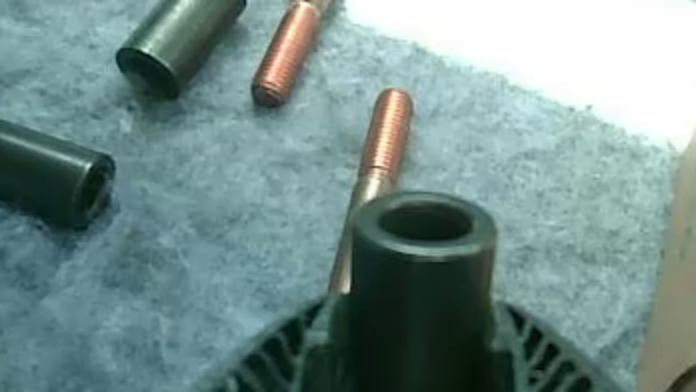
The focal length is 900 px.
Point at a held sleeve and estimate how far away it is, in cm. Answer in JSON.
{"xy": [417, 275], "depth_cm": 11.1}
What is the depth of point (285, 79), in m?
0.225
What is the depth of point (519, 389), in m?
0.108
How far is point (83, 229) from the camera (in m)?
0.202
